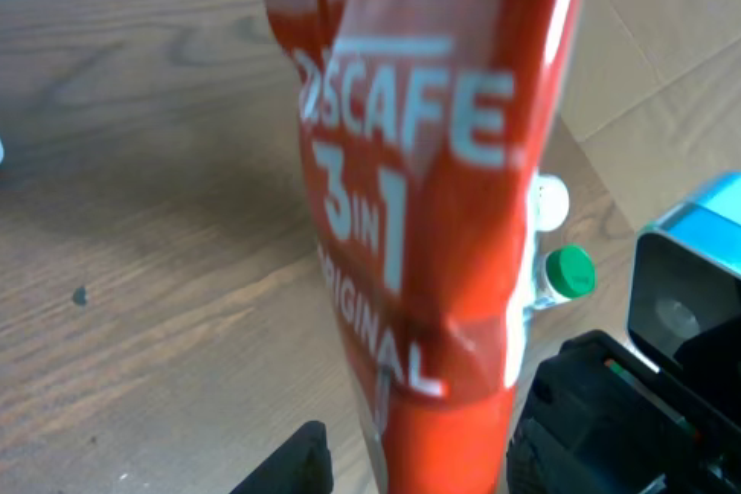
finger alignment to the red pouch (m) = right: 0.003; up: 0.068
